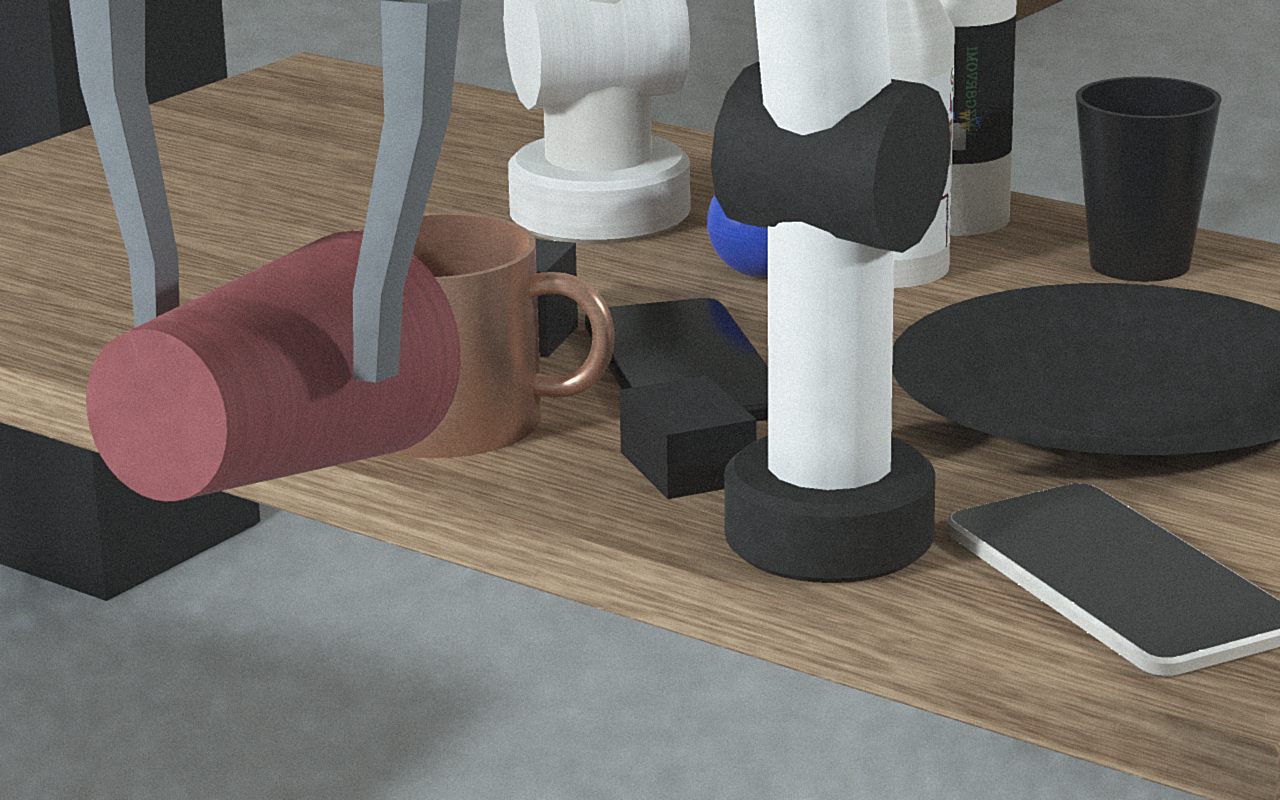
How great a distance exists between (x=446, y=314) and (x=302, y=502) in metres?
0.443

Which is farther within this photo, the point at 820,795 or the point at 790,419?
the point at 820,795

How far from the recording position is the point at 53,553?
2.901 m

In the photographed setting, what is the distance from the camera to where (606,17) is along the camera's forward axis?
1.547 m

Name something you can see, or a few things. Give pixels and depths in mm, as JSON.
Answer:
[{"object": "cup", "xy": [1144, 172], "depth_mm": 1484}]

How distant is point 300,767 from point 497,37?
235.3 centimetres

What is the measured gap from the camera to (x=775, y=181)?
3.769 ft

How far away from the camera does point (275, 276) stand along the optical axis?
0.877m

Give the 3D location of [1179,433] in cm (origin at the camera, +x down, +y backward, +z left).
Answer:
(1.5, -132.2, -24.0)

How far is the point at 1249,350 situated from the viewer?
4.597ft

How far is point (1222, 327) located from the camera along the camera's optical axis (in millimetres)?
1423

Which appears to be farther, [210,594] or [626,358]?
[210,594]

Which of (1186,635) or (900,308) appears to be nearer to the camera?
(1186,635)

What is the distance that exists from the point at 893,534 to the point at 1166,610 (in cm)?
11.4

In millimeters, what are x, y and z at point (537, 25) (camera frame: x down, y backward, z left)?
(-194, -1539, 53)

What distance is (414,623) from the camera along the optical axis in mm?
2826

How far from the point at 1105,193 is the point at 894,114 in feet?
1.299

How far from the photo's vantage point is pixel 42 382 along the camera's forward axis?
4.649 feet
